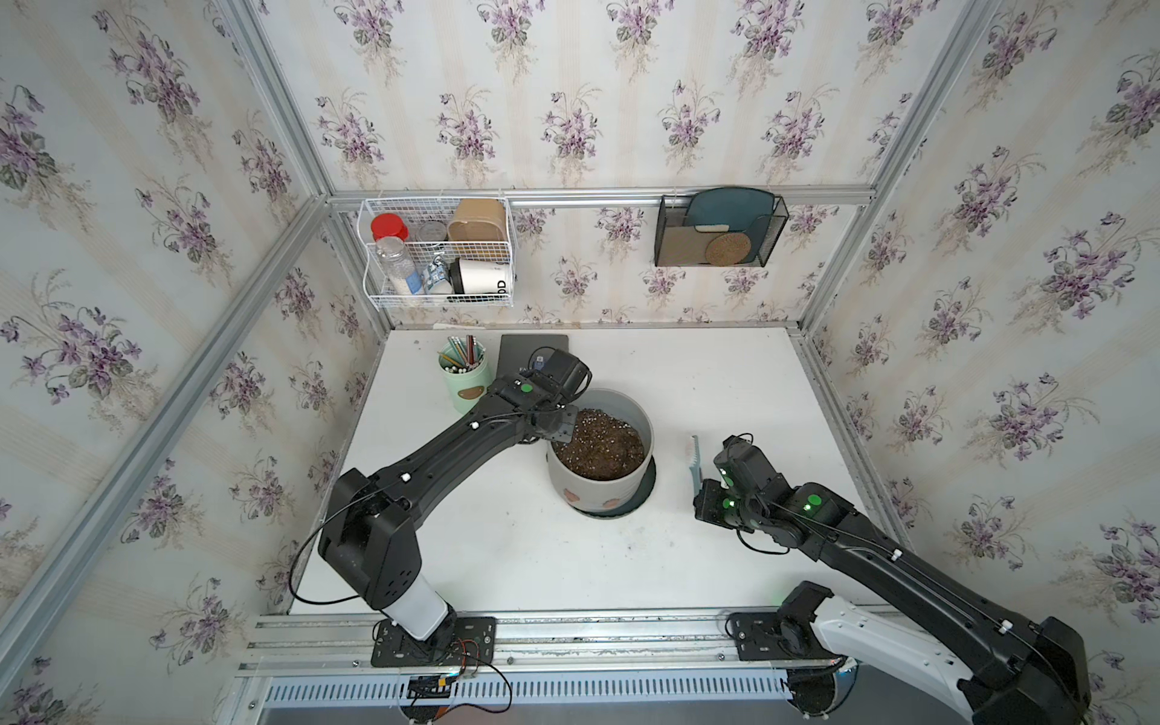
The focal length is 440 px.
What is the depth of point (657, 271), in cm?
115.7
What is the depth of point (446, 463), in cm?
48.6
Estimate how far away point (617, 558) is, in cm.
83.9
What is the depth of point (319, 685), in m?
0.708
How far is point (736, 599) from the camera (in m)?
0.801
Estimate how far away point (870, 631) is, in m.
0.568
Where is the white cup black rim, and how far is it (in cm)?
(466, 277), 94.6 cm
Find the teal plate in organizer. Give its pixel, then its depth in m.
(744, 209), 0.924 m
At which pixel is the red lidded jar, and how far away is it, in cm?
(387, 223), 93.8 cm
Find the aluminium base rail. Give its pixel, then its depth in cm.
(539, 661), 73.7 cm
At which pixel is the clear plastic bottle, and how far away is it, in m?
(394, 255), 0.859 m
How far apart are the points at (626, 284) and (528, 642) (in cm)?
83.7
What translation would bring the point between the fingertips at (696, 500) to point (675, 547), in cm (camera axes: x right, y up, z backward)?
-2.8, -10.7, -5.1
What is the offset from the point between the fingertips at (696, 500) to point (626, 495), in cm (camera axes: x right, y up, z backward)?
-12.5, 0.4, -1.9
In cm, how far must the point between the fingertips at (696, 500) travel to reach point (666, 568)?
15.1
